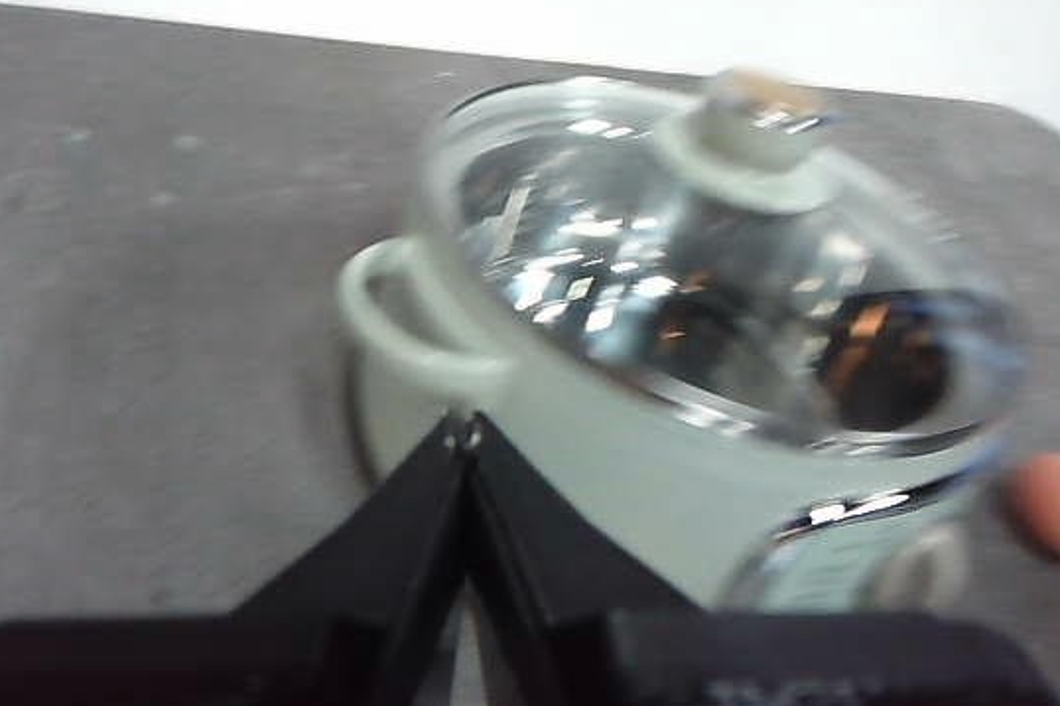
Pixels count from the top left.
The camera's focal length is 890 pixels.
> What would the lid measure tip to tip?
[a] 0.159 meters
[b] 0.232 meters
b
